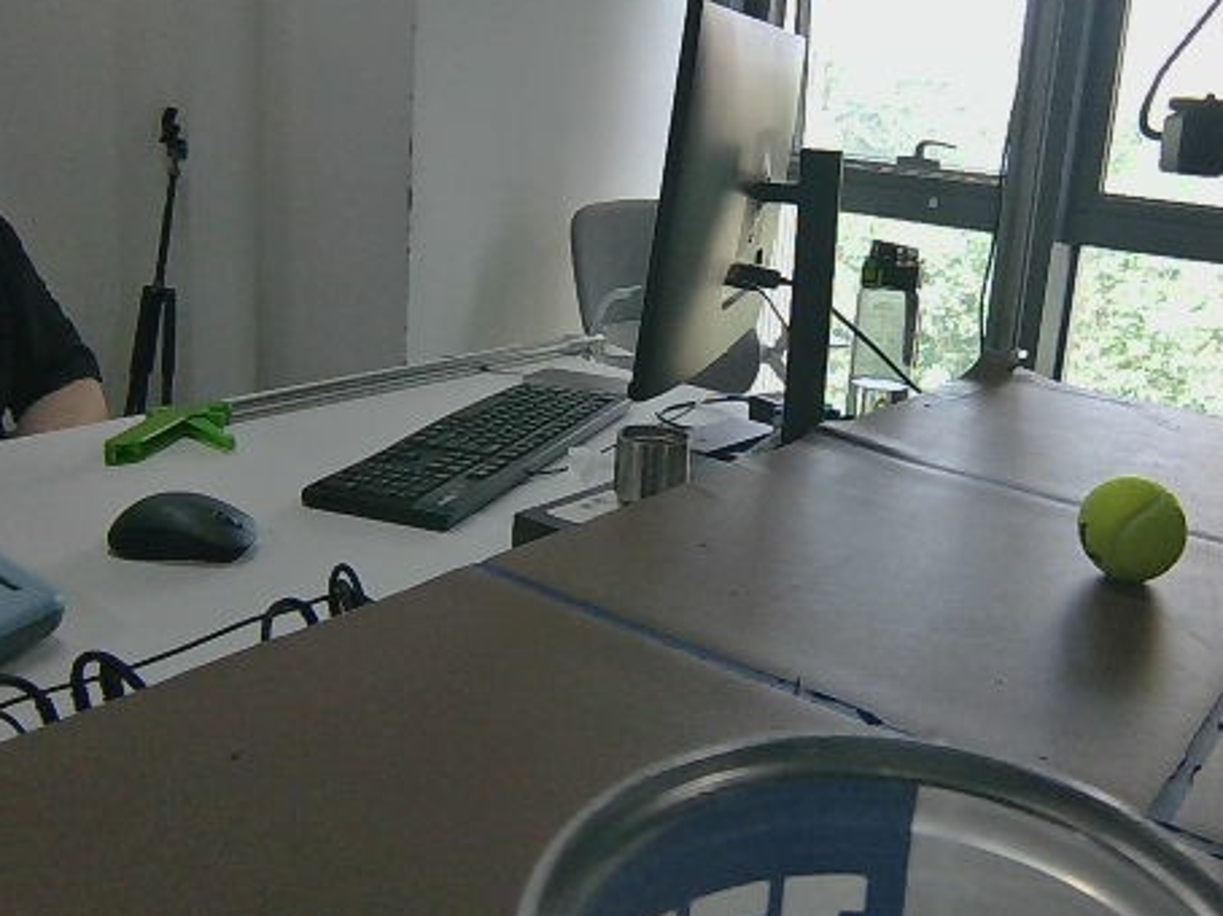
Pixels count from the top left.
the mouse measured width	2.2 inches.
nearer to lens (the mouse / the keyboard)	The mouse.
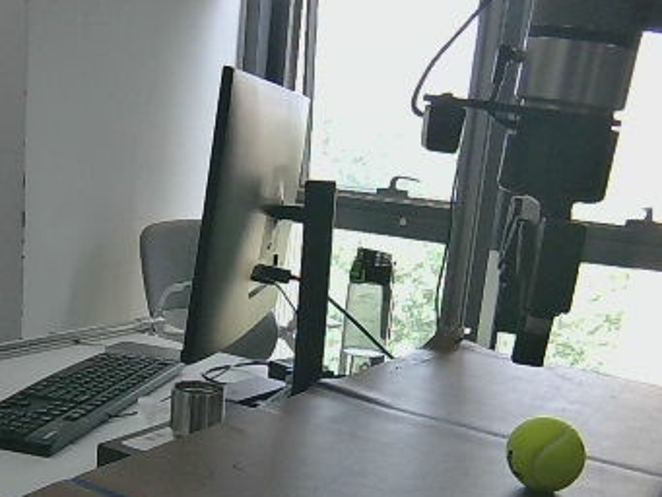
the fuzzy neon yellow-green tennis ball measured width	2.5 inches.
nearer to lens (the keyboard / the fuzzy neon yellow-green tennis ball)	The fuzzy neon yellow-green tennis ball.
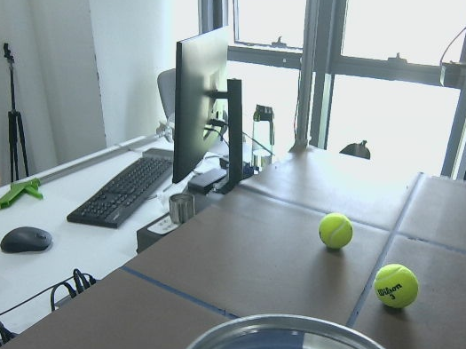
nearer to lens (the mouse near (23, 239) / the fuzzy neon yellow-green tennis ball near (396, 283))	The fuzzy neon yellow-green tennis ball.
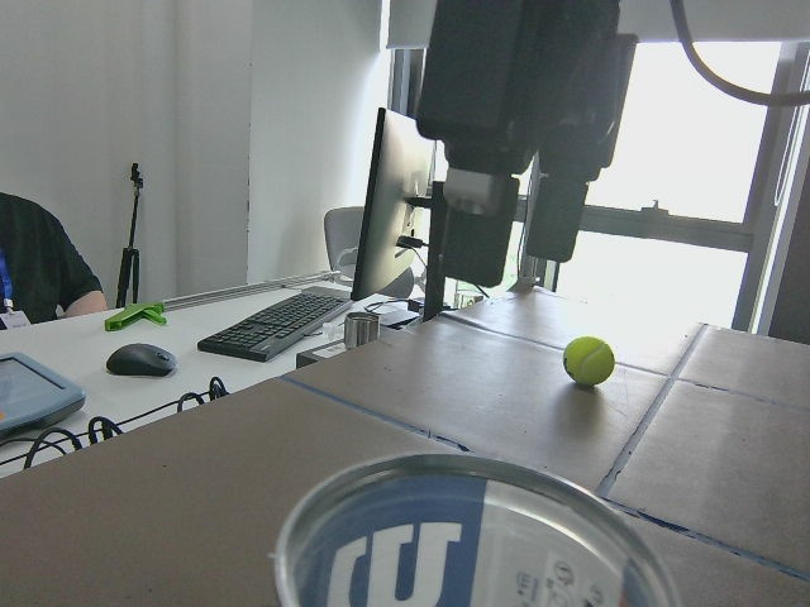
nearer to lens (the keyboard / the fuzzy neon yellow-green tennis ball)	The fuzzy neon yellow-green tennis ball.
